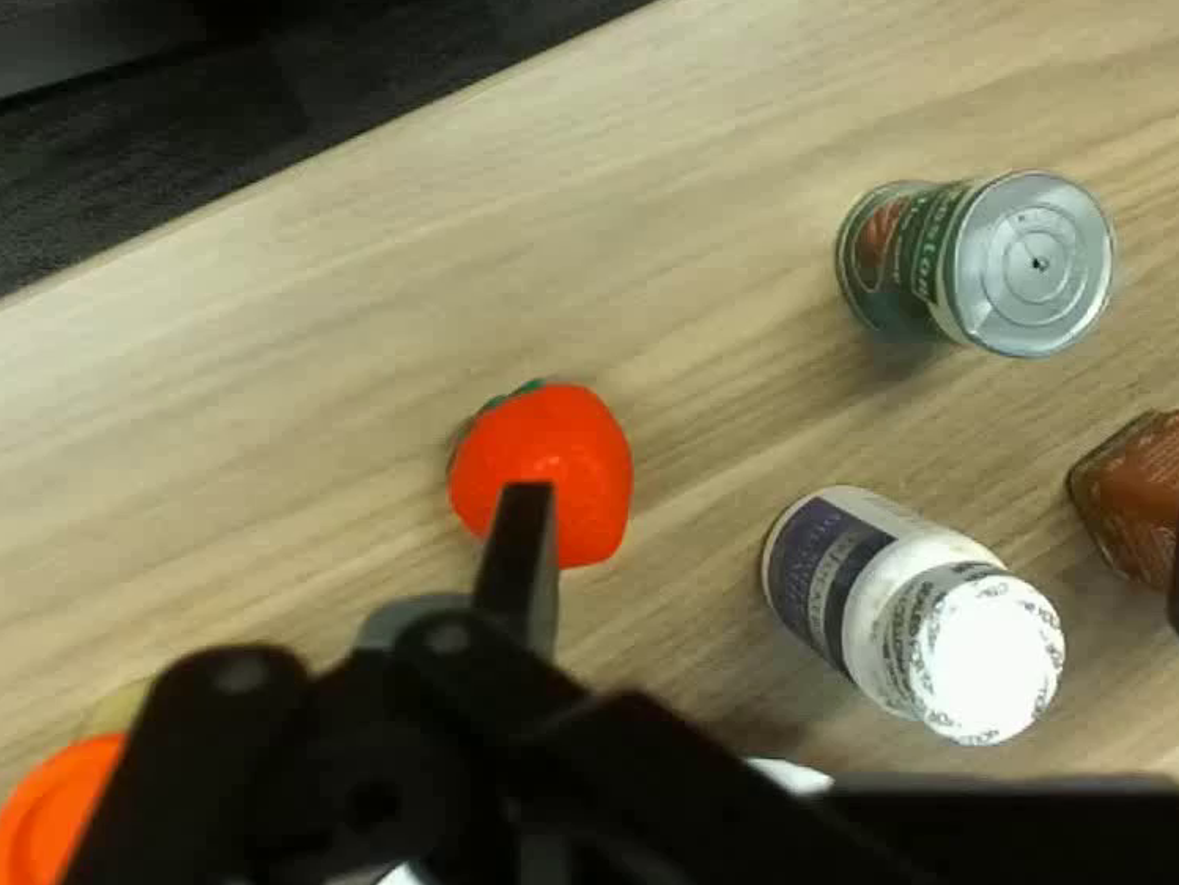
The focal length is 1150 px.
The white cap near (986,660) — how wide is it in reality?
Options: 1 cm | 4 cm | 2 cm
4 cm

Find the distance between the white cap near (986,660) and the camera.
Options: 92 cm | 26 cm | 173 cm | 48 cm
26 cm

